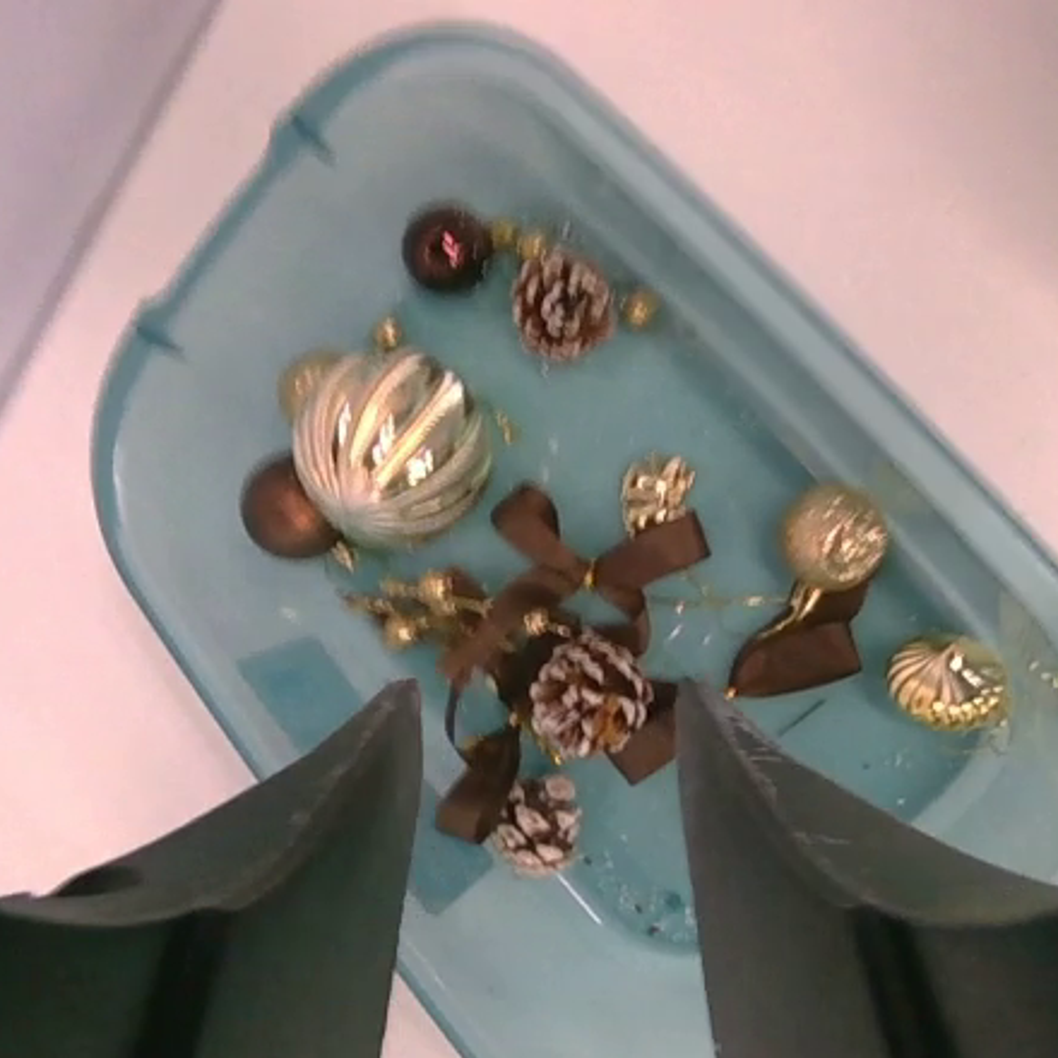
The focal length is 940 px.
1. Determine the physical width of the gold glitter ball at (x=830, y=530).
0.037 m wide.
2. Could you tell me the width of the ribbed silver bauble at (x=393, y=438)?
Looks like 0.070 m.
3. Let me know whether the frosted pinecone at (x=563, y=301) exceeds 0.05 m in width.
No.
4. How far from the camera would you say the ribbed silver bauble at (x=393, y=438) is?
The camera is 0.339 m from the ribbed silver bauble at (x=393, y=438).
